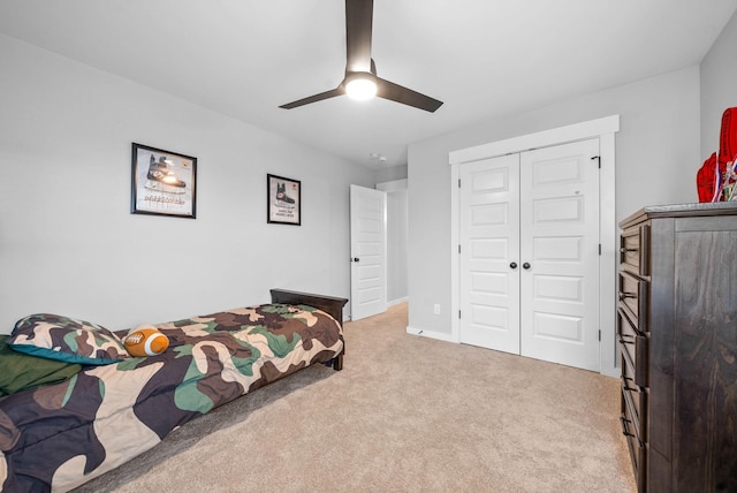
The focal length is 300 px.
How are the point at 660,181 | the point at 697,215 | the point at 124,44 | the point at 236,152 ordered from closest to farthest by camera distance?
the point at 697,215
the point at 124,44
the point at 660,181
the point at 236,152

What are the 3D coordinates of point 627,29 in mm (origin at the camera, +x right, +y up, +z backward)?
(1625, 1364, -1869)

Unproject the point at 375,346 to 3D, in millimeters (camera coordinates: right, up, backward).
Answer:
(84, -1113, -3322)

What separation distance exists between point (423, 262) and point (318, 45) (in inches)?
101

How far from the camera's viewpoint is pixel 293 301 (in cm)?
305

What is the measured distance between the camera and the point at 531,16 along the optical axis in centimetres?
176

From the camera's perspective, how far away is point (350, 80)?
5.45 ft

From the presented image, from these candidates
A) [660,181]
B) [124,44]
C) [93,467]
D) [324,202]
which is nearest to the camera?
[93,467]

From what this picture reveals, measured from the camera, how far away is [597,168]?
263cm

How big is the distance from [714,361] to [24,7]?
363 centimetres

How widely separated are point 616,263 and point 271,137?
3.71 metres

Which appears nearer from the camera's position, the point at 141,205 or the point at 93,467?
the point at 93,467

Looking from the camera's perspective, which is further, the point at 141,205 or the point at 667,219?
the point at 141,205

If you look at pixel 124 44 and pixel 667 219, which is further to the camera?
pixel 124 44

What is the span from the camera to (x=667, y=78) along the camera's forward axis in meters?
2.35

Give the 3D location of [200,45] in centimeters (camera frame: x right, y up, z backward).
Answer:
(-113, 136, -201)

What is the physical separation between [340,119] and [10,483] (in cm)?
324

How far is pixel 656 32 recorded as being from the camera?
190cm

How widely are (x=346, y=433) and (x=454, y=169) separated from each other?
112 inches

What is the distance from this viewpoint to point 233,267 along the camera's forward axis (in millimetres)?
3148

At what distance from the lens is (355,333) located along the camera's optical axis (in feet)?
12.5

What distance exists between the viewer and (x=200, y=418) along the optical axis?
6.42 ft

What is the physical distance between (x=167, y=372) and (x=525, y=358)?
9.87ft
